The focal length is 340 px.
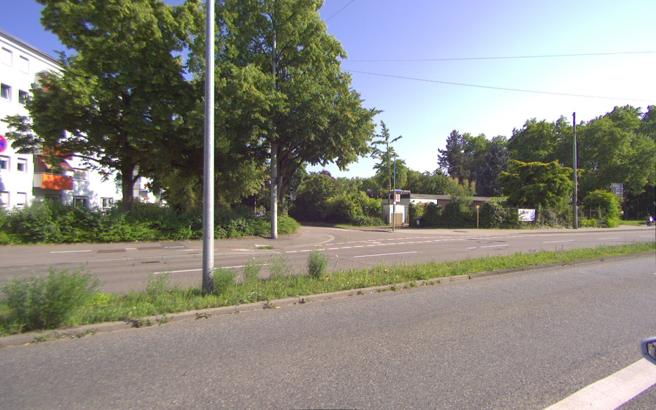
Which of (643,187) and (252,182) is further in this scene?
(643,187)

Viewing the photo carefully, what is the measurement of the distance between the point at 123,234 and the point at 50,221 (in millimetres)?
2580

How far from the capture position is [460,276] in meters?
7.26

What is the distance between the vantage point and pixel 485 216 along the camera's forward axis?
2941 cm

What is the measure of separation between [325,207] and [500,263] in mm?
33311

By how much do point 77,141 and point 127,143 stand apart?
25.6 feet

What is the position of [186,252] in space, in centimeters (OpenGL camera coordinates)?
(-507, -153, -1180)

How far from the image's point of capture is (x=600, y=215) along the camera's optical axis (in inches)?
1442

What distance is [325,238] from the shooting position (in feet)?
62.4

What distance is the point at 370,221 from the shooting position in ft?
117

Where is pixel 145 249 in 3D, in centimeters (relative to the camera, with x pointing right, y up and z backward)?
(-681, -148, -1238)

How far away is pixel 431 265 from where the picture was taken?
805cm

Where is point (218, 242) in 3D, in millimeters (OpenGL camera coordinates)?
(-5078, -1499, -15206)

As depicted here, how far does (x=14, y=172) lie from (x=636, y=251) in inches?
1543

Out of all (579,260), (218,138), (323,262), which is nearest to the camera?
(323,262)

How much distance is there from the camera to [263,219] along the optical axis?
19.1 meters

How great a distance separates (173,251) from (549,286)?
11.0 meters

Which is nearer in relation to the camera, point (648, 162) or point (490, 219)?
point (490, 219)

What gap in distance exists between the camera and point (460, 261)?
872 centimetres

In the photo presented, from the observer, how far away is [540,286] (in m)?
6.54

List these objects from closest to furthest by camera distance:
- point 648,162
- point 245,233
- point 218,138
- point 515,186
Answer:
point 218,138 → point 245,233 → point 515,186 → point 648,162

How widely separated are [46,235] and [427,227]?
82.6 ft

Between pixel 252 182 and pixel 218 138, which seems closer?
pixel 218 138
